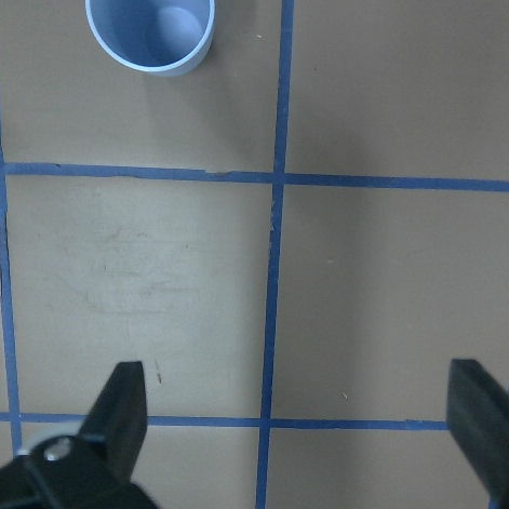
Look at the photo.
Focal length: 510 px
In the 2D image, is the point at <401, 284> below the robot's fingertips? no
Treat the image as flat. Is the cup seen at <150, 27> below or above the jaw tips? above
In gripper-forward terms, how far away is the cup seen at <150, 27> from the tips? 28.6 cm
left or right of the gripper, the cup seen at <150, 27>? left
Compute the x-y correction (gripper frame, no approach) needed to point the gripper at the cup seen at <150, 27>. 10.6 cm to the left; 16.1 cm up
